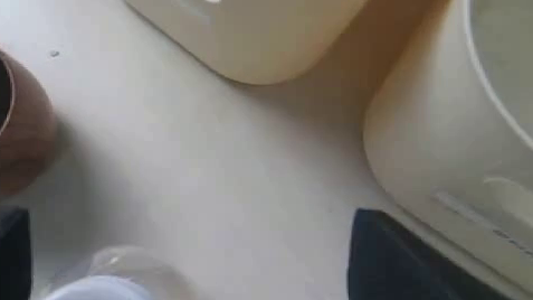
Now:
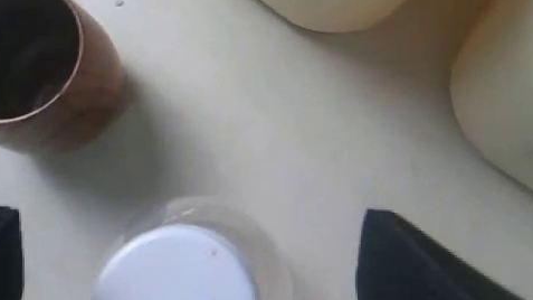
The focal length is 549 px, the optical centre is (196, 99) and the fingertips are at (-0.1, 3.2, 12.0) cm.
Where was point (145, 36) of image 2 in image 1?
[79, 86]
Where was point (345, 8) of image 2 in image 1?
[267, 63]
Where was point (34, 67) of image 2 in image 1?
out of view
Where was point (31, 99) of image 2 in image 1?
out of view
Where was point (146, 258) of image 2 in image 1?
out of view
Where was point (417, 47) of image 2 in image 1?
[334, 99]
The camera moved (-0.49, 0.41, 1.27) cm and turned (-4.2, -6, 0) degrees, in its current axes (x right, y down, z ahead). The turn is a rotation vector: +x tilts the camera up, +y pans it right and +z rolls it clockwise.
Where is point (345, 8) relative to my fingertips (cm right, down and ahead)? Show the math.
Same point in image 1: (267, 63)
Lens distortion: small
With the camera's turn undone = (267, 63) rotated by (4.2, 6, 0) degrees = (327, 21)
Disparity in x = 327 − 345 = -18 px
Pixels from centre = 327 − 196 = 131 px
Depth = (focal length × move right − pixels from centre × move ahead) / disparity = (549 × (-0.49) − 131 × 1.27) / (-18) = (-269.01 − 166.37) / (-18) = -435.38 / (-18) = 24.2 cm
Right of the camera = (x − centre x) × depth / focal length = (345 − 196) × 24.2 / 549 = 6.6 cm
Down from the camera = (y − centre y) × depth / focal length = (8 − 99) × 24.2 / 549 = -4.0 cm
From the fingertips = (right, down, depth) − fingertips = (6.6, -4.0, 24.2) − (-0.1, 3.2, 12.0) = (6.7, -7.2, 12.2) cm
Would the fingertips close on that exact spot? no
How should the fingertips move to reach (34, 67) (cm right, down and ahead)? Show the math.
Same point in image 1: out of view, so can't triangulate
Depth by eye ≈ 28.4 cm
Right of the camera = (x − centre x) × depth / focal length = (34 − 196) × 28.4 / 549 = -8.4 cm
Down from the camera = (y − centre y) × depth / focal length = (67 − 99) × 28.4 / 549 = -1.7 cm
From the fingertips = (right, down, depth) − fingertips = (-8.4, -1.7, 28.4) − (-0.1, 3.2, 12.0) = (-8.3, -4.9, 16.4) cm
Would the fingertips close on that exact spot? no
